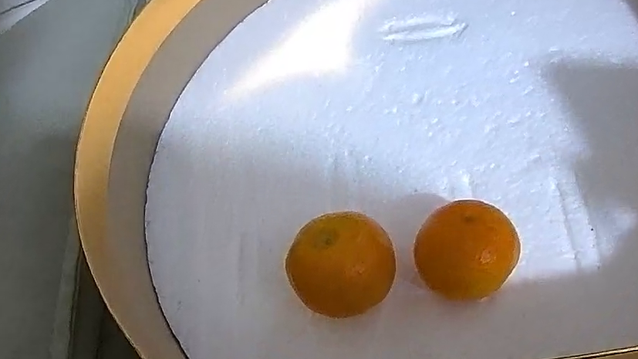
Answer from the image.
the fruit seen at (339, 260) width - 4.8 centimeters.
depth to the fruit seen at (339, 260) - 24.5 centimeters.
